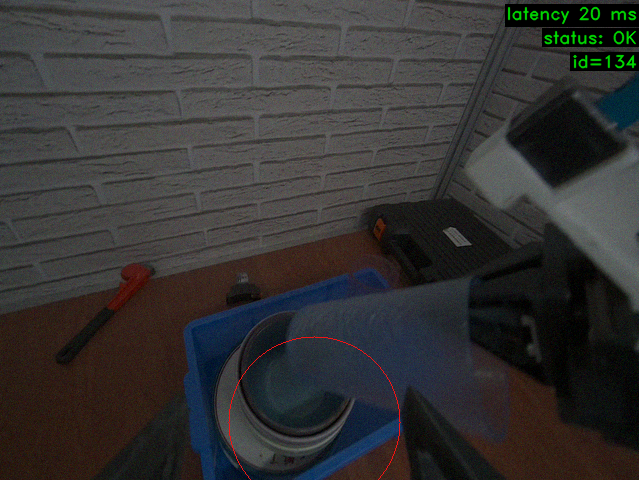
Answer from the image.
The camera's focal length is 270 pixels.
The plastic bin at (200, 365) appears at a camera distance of 37.8 centimeters.
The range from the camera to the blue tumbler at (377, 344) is 17.1 centimeters.
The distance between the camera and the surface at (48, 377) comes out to 39.8 centimeters.
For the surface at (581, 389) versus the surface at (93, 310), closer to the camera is the surface at (581, 389).
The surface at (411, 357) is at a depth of 15.5 centimeters.
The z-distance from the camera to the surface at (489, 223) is 80.6 centimeters.
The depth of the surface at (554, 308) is 14.2 centimeters.
